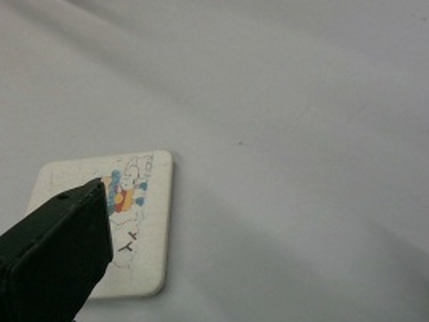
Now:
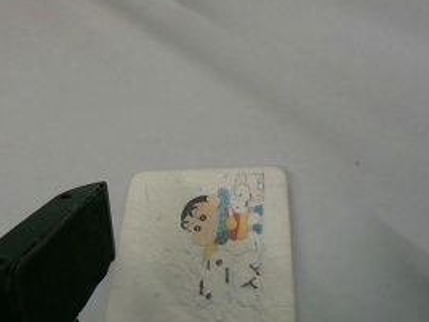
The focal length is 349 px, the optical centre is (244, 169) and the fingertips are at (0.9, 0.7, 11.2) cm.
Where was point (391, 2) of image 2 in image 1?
[287, 5]
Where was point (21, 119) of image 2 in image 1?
out of view
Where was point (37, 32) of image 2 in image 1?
out of view
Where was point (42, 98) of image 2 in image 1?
out of view
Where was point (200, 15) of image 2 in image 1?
[123, 29]
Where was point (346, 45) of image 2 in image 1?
[243, 44]
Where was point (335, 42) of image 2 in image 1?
[234, 42]
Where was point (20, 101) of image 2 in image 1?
out of view
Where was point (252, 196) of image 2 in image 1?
[139, 175]
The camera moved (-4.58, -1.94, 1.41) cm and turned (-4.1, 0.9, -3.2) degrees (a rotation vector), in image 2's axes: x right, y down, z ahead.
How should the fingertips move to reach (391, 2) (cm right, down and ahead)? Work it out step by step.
Match in image 1: (287, 5)
Lens distortion: small
Without the rotation = (287, 5) rotated by (4.1, -0.9, 3.2) degrees = (293, -24)
Disparity in x = 293 - 391 = -98 px
Pixels from centre = 293 - 244 = 49 px
Depth = (focal length * move right - pixels from centre * move ahead) / disparity = (349 * (-4.58) - 49 * 1.41) / (-98) = (-1598.42 - 69.09) / (-98) = -1667.51 / (-98) = 17.0 cm
Right of the camera = (x - centre x) * depth / focal length = (391 - 244) * 17.0 / 349 = 7.2 cm
Down from the camera = (y - centre y) * depth / focal length = (2 - 169) * 17.0 / 349 = -8.1 cm
Offset = (right, down, depth) - fingertips = (7.2, -8.1, 17.0) - (0.9, 0.7, 11.2) = (6.3, -8.8, 5.8) cm
Is that point where the fingertips would close? no
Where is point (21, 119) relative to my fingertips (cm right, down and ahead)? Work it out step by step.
Match in image 1: out of view, so can't triangulate
Estimated depth ≈ 15.5 cm
Right of the camera = (x - centre x) * depth / focal length = (21 - 244) * 15.5 / 349 = -9.9 cm
Down from the camera = (y - centre y) * depth / focal length = (119 - 169) * 15.5 / 349 = -2.2 cm
Offset = (right, down, depth) - fingertips = (-9.9, -2.2, 15.5) - (0.9, 0.7, 11.2) = (-10.8, -2.9, 4.3) cm
Is that point where the fingertips would close? no
